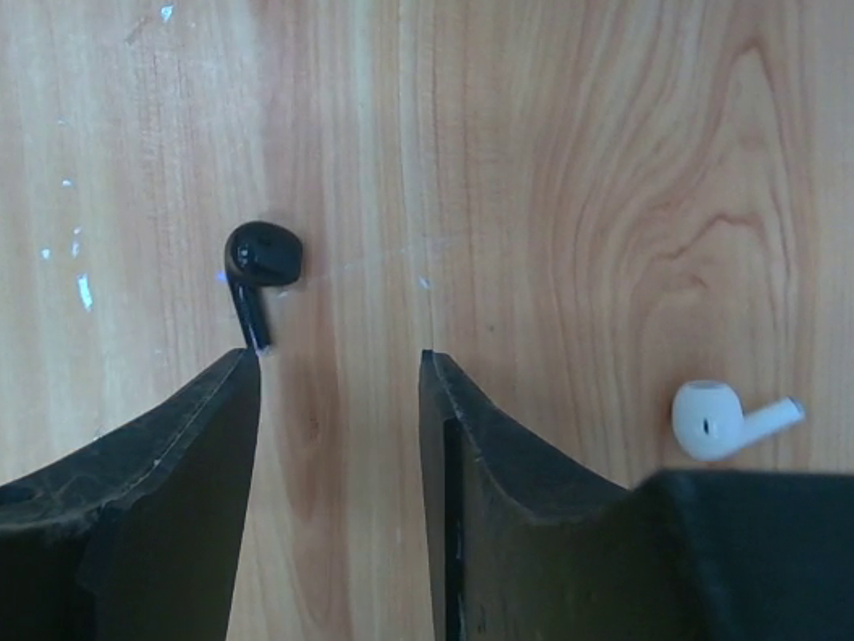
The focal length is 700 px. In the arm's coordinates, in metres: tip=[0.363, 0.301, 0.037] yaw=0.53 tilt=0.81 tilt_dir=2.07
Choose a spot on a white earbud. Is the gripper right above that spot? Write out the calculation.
White earbud: pixel (710, 423)
Where the gripper would land: (332, 356)
Gap right in the picture ≈ 0.090 m
Gap up in the picture ≈ -0.014 m
Picture right, in the arm's axes = (cos(yaw), sin(yaw)) = (cos(0.53), sin(0.53)) = (0.863, 0.506)
Picture up, in the arm's axes = (-sin(yaw), cos(yaw)) = (-0.506, 0.863)
Move = gap right × picture right + gap up × picture up = 0.090 × (0.863, 0.506) + (-0.014) × (-0.506, 0.863) = (0.085, 0.033) m
New position = tip + move = (0.363, 0.301) + (0.085, 0.033) = (0.448, 0.334) m
Distance to move = √(0.085² + 0.033²) = 0.091 m
Lined up (within 0.02 m)? 0.091 ≥ 0.02, so no
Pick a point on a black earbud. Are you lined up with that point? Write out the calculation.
Black earbud: pixel (262, 256)
Where the gripper would land: (332, 356)
Gap right in the picture ≈ -0.015 m
Gap up in the picture ≈ 0.025 m
Picture right, in the arm's axes = (cos(yaw), sin(yaw)) = (cos(0.53), sin(0.53)) = (0.863, 0.506)
Picture up, in the arm's axes = (-sin(yaw), cos(yaw)) = (-0.506, 0.863)
Move = gap right × picture right + gap up × picture up = -0.015 × (0.863, 0.506) + 0.025 × (-0.506, 0.863) = (-0.026, 0.014) m
New position = tip + move = (0.363, 0.301) + (-0.026, 0.014) = (0.337, 0.315) m
Distance to move = √((-0.026)² + 0.014²) = 0.030 m
Lined up (within 0.02 m)? 0.030 ≥ 0.02, so no
